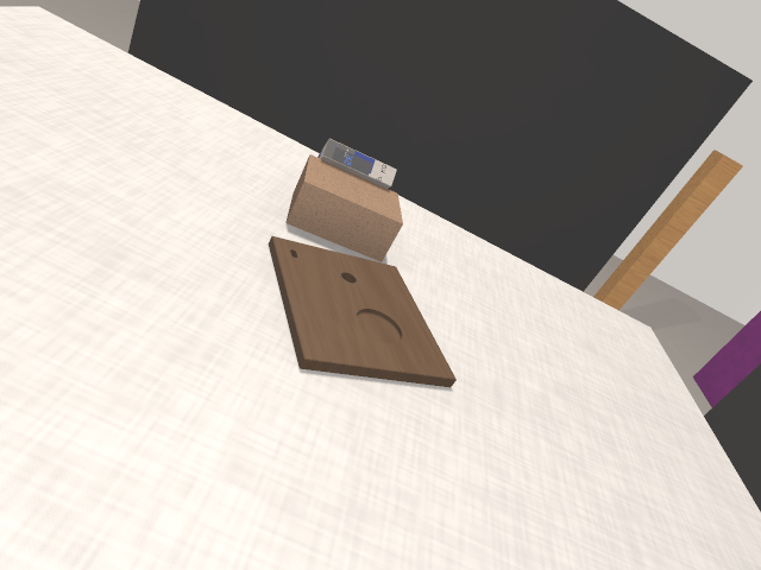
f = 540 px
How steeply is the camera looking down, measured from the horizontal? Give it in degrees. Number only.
27
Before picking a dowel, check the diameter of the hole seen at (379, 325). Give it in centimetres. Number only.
3.6
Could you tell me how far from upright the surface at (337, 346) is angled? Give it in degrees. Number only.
90
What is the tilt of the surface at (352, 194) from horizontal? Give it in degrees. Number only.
0
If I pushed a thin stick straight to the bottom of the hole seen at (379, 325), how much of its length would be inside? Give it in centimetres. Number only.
0.3
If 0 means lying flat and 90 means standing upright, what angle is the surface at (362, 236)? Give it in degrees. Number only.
90
